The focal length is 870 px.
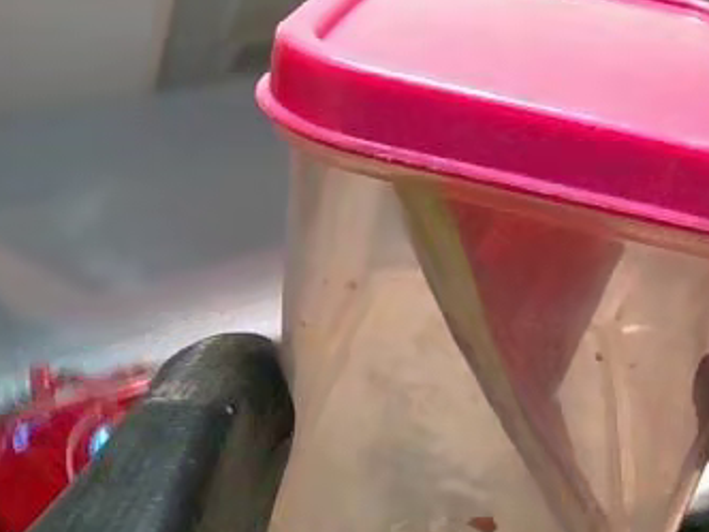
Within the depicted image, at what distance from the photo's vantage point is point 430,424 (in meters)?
0.100

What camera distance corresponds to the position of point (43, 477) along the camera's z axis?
0.560 metres

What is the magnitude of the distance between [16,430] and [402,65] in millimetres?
560

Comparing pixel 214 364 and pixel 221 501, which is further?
pixel 214 364

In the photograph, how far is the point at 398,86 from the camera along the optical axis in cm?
7.2

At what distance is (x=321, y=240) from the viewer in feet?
0.279

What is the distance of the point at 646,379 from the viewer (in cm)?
8.7

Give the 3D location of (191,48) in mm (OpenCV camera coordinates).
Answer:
(-148, -198, 809)

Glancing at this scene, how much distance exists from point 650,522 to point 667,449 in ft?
0.042

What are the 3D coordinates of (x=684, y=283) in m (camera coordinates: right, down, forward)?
(0.030, 0.002, 0.077)

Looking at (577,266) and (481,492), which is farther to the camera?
(481,492)

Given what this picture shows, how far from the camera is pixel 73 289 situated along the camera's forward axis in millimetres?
848

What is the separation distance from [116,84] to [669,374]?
0.820 meters

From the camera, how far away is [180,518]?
6.4 cm

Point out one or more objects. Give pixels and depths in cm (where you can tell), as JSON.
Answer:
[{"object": "pink lid", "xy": [575, 86], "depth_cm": 7.8}, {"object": "clear tub", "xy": [513, 409]}]

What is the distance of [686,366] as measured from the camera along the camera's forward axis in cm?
8.4
